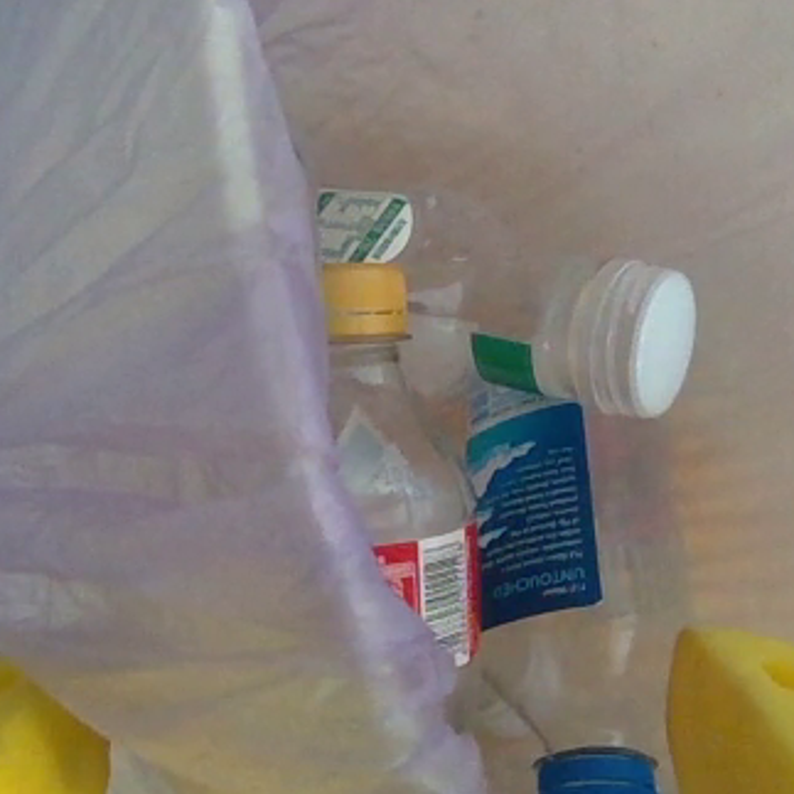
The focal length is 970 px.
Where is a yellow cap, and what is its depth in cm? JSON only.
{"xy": [367, 296], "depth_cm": 23.0}
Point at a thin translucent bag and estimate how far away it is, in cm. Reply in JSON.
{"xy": [770, 50], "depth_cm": 25.8}
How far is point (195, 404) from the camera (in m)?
0.065
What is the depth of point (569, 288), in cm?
25.3
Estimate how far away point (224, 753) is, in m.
0.068
